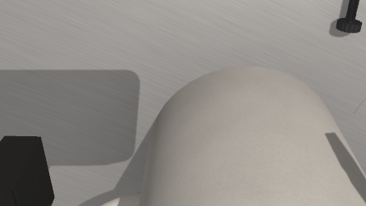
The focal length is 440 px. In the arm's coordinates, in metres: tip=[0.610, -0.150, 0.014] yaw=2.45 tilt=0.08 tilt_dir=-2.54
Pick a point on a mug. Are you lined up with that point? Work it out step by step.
Mug: at (245, 187)
Where the gripper would land: (221, 38)
Gap right in the picture ≈ 0.002 m
Gap up in the picture ≈ -0.014 m
Picture right, in the arm's axes = (cos(yaw), sin(yaw)) = (cos(2.45), sin(2.45)) = (-0.770, 0.638)
Picture up, in the arm's axes = (-sin(yaw), cos(yaw)) = (-0.638, -0.770)
Move = gap right * picture right + gap up * picture up = 0.002 * (-0.770, 0.638) + (-0.014) * (-0.638, -0.770) = (0.007, 0.012) m
Goal = tip + move = (0.610, -0.150) + (0.007, 0.012) = (0.617, -0.138) m
Distance to move = sqrt(0.007^2 + 0.012^2) = 0.014 m
Lined up (within 0.02 m)? 0.014 < 0.02, so yes
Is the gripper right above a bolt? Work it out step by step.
Bolt: at (353, 5)
Where the gripper would land: (221, 38)
Gap right in the picture ≈ 0.050 m
Gap up in the picture ≈ 0.016 m
Picture right, in the arm's axes = (cos(yaw), sin(yaw)) = (cos(2.45), sin(2.45)) = (-0.770, 0.638)
Picture up, in the arm's axes = (-sin(yaw), cos(yaw)) = (-0.638, -0.770)
Move = gap right * picture right + gap up * picture up = 0.050 * (-0.770, 0.638) + 0.016 * (-0.638, -0.770) = (-0.049, 0.020) m
Goal = tip + move = (0.610, -0.150) + (-0.049, 0.020) = (0.561, -0.130) m
Distance to move = sqrt((-0.049)^2 + 0.020^2) = 0.053 m
Lined up (within 0.02 m)? 0.053 >= 0.02, so no
